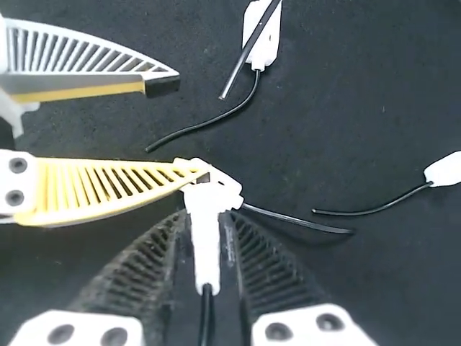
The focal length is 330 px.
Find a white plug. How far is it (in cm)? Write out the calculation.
Pixel: (444, 172)
Opposite edges: (441, 159), (449, 185)
Size in pixels = √((449 - 441)² + (185 - 159)²) = 27 px
Real size ≈ 2.6 cm
Depth = focal length × real size / size in pixels = 330 × 2.6 / 27 = 31.8 cm
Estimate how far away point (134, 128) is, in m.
0.275
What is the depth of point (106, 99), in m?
0.272
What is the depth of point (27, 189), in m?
0.108
